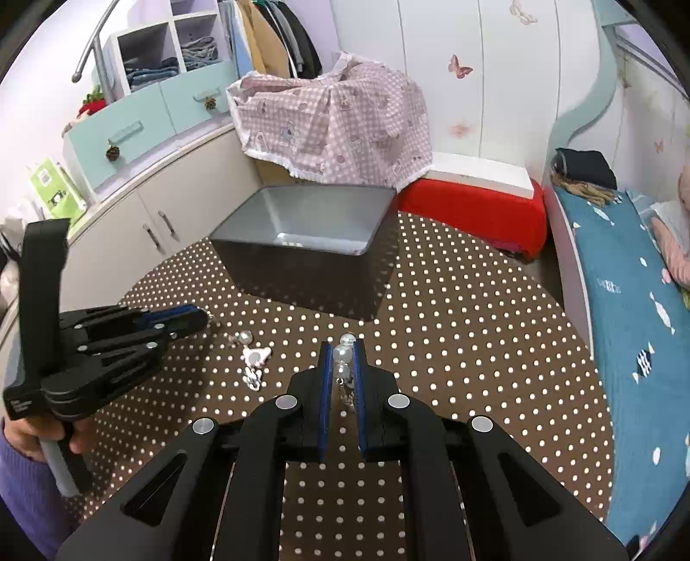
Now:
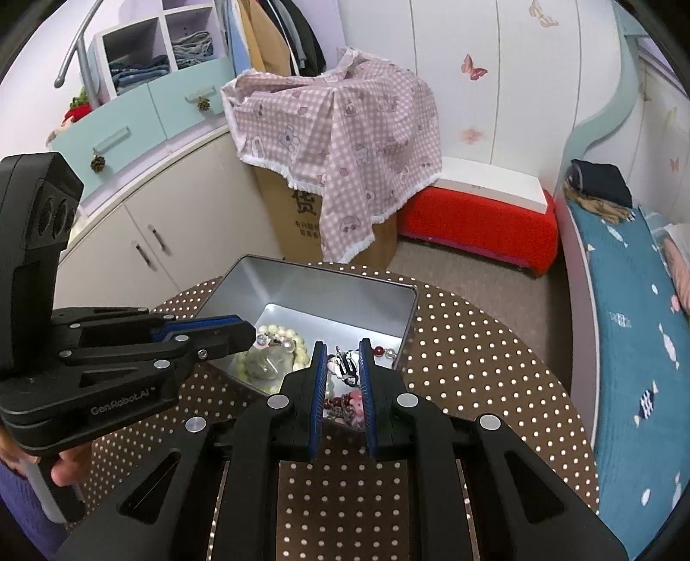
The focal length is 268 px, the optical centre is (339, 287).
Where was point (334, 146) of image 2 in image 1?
[331, 137]
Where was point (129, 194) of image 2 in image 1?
[141, 182]
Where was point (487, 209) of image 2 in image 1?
[476, 197]
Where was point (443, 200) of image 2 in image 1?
[434, 190]
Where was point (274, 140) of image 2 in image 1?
[276, 134]
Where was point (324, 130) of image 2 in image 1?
[322, 123]
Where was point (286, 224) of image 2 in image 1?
hidden
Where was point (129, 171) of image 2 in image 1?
[141, 162]
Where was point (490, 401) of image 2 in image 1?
[469, 286]
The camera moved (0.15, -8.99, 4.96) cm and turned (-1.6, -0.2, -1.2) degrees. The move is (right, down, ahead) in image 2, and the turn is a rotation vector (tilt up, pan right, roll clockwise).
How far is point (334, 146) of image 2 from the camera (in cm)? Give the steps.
Same point in image 1: (331, 137)
Lens distortion: too large to triangulate
Depth by eye ≈ 62.9 cm
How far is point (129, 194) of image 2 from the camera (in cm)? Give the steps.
Same point in image 1: (141, 182)
Lens distortion: too large to triangulate
Depth by eye ≈ 55.7 cm
